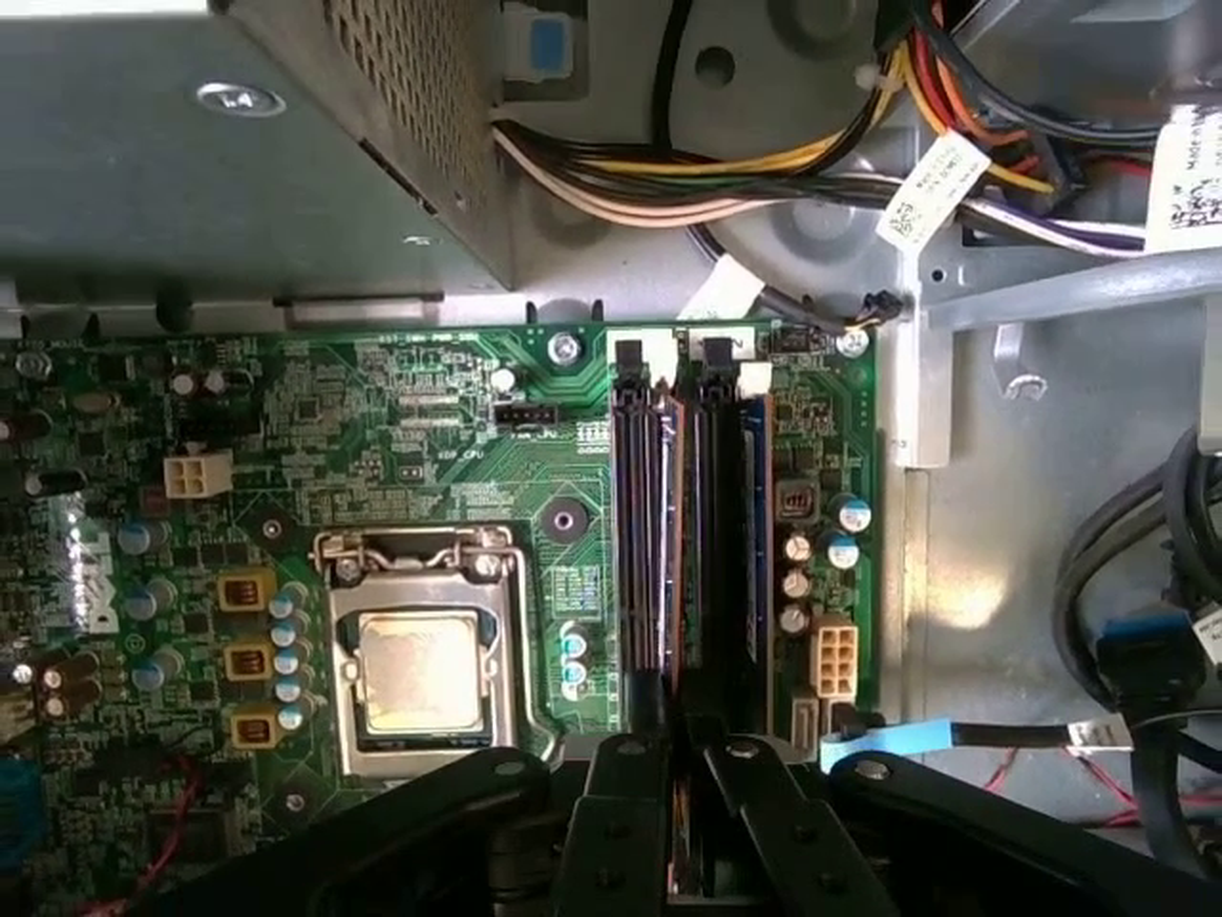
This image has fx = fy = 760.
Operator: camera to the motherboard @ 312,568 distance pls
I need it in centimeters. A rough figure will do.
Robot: 19 centimeters
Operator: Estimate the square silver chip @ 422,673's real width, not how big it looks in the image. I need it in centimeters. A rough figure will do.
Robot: 3 centimeters
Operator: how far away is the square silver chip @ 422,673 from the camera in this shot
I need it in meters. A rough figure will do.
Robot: 0.19 meters
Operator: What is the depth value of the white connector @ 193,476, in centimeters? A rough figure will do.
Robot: 18 centimeters
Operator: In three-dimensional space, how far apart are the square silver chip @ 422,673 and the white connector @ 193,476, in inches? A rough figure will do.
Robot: 3 inches
